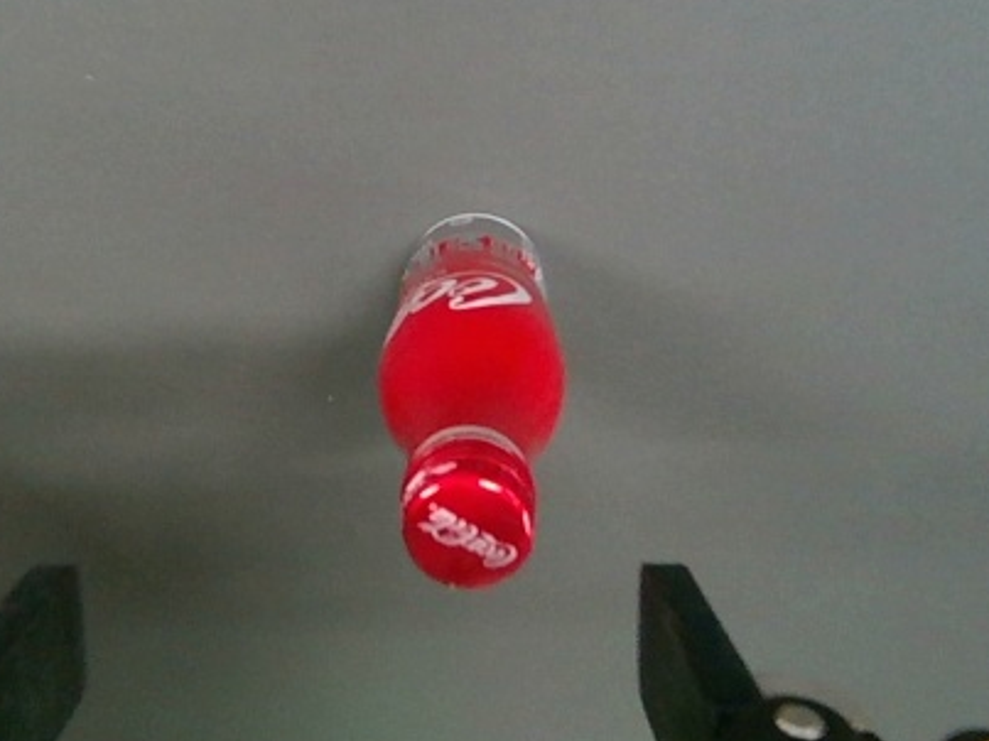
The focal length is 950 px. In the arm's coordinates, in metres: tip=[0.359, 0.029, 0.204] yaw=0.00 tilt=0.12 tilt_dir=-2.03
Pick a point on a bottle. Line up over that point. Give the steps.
Bottle: at (469, 396)
Where the gripper would land: (384, 413)
Offset right in the image ≈ 0.020 m
Offset up in the image ≈ 0.008 m
Image right, in the arm's axes = (cos(yaw), sin(yaw)) = (cos(0.00), sin(0.00)) = (1.000, 0.000)
Image up, in the arm's axes = (-sin(yaw), cos(yaw)) = (0.000, 1.000)
Move = offset right × image right + offset up × image up = 0.020 × (1.000, 0.000) + 0.008 × (0.000, 1.000) = (0.020, 0.008) m
Target = tip + move = (0.359, 0.029) + (0.020, 0.008) = (0.379, 0.037) m
Distance to move = √(0.020² + 0.008²) = 0.022 m
Lined up before moving (within 0.02 m)? 0.022 ≥ 0.02, so no
